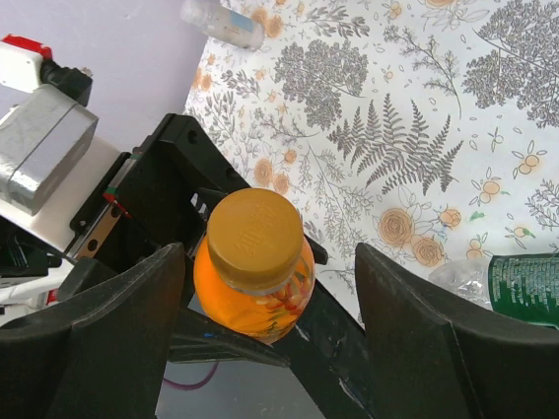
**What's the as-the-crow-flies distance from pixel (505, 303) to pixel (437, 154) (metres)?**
0.152 m

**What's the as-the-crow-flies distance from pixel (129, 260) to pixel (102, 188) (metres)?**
0.044 m

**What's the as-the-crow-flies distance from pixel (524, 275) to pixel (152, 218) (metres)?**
0.249 m

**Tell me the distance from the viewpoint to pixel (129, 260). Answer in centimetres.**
21.1 cm

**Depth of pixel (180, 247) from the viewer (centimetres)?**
14.3 cm

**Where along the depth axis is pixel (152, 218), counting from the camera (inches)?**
8.3 in

